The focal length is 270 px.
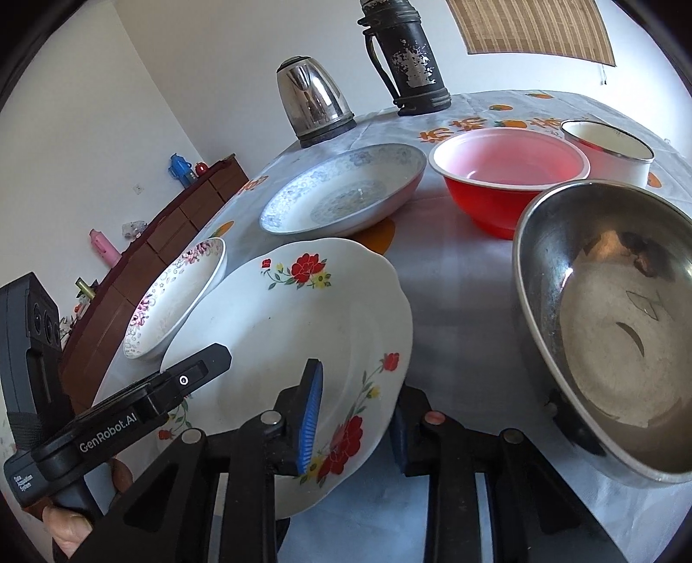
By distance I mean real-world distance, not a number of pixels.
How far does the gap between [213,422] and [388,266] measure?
0.142m

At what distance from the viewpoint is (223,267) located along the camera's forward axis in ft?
0.772

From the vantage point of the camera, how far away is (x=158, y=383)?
10.3 cm

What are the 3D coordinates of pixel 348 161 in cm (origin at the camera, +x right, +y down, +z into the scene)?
(0.0, -17.2, 30.4)

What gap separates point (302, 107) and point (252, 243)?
1.503 feet

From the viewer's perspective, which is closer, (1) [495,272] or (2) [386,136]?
(1) [495,272]

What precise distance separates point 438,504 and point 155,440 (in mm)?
224

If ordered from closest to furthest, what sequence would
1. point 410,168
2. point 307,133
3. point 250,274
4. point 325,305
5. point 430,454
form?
point 430,454 → point 325,305 → point 250,274 → point 410,168 → point 307,133

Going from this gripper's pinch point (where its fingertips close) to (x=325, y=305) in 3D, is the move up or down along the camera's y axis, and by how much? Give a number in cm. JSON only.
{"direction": "up", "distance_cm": 3.2}

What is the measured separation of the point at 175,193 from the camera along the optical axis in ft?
6.654

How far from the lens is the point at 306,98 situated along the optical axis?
0.504 metres

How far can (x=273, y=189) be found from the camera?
0.429 metres

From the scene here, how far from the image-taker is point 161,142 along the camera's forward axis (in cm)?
175.3

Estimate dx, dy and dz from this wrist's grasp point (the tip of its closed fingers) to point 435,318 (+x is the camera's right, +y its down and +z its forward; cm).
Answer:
(4.7, -2.5, 1.2)

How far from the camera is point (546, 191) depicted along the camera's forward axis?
0.083 m

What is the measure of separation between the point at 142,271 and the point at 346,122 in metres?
1.715

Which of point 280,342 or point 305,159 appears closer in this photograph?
point 280,342

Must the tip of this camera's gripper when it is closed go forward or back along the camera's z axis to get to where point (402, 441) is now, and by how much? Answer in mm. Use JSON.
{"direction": "back", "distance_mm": 58}

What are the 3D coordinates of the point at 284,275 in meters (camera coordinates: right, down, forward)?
(-0.046, -0.017, 0.188)

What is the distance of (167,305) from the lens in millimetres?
287

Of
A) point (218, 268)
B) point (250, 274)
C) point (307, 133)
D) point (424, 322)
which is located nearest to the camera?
point (424, 322)

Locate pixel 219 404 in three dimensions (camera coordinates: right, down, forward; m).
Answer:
(-0.087, 0.071, 0.152)

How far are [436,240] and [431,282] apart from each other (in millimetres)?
42

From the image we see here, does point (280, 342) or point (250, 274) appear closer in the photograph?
point (280, 342)

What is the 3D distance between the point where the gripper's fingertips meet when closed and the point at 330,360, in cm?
1.9

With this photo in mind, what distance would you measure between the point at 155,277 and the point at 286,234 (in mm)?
1904

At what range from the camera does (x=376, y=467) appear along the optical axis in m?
0.101
